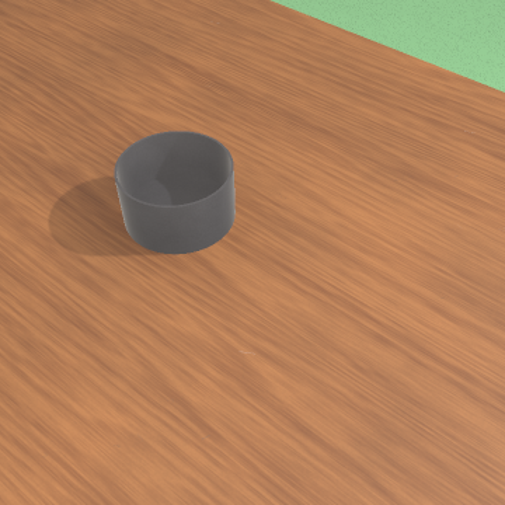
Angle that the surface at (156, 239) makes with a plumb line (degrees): 1
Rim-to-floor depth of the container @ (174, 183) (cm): 2.3
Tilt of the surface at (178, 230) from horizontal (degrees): 90
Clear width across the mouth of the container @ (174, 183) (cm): 4.6
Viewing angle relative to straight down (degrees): 43
